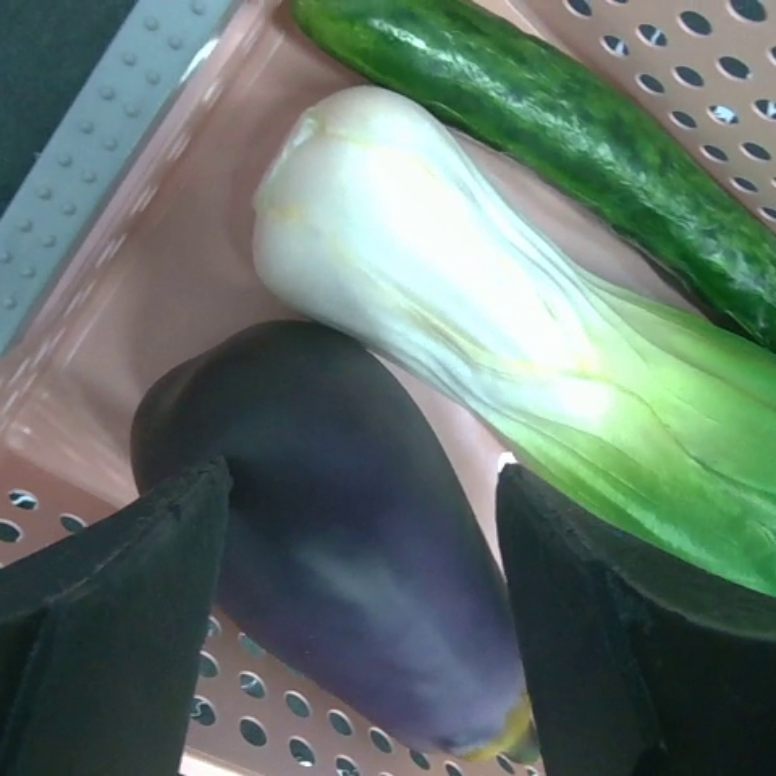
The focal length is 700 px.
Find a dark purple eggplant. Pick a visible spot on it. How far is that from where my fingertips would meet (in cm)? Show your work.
Where the fingertips would meet: pixel (357, 478), depth ≈ 14.9 cm
Dark purple eggplant: pixel (359, 574), depth ≈ 15.2 cm
Forward = object depth - fingertip depth = 15.2 - 14.9 = 0.3 cm
Right of the fingertips ≈ 0.0 cm
Down from the fingertips ≈ 2.1 cm
Distance = sqrt(forward^2 + right^2 + down^2) = sqrt(0.3^2 + 0.0^2 + 2.1^2) = 2.1 cm
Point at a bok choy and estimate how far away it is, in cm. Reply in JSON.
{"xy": [760, 472], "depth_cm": 17.9}
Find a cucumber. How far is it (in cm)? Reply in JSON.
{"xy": [435, 49], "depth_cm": 16.6}
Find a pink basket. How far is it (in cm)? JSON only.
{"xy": [112, 291], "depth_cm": 19.8}
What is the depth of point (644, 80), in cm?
18.4
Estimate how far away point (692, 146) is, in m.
0.197
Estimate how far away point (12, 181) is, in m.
0.185
